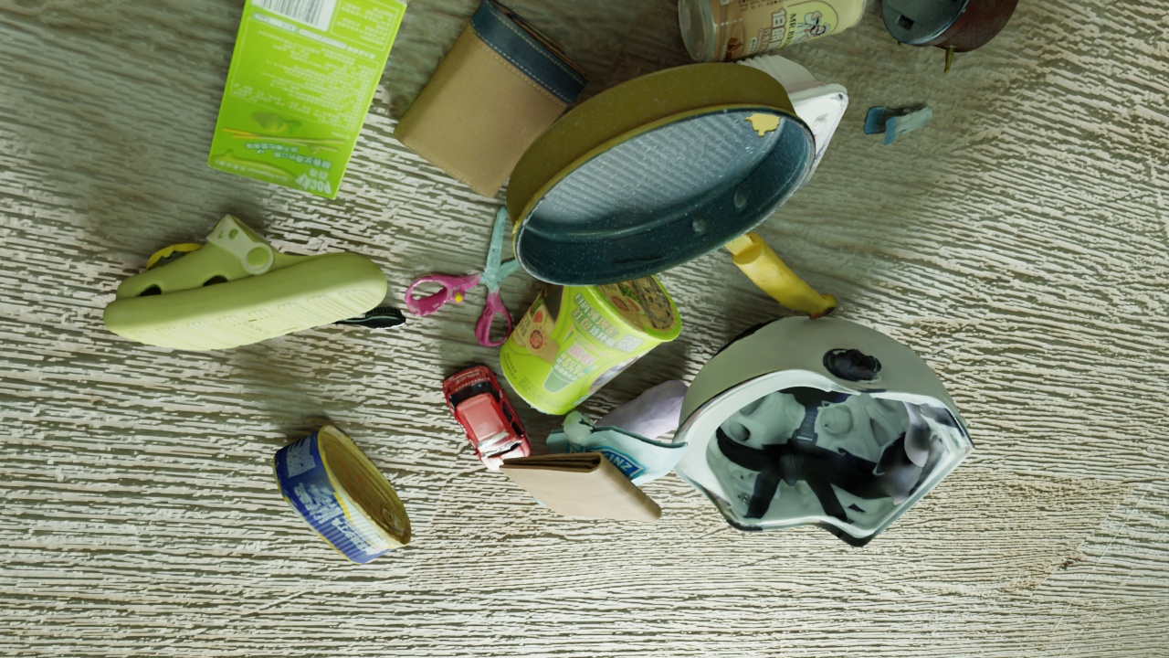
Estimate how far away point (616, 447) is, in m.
0.739
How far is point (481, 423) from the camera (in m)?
0.725
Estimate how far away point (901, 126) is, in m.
0.674
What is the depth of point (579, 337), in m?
0.624
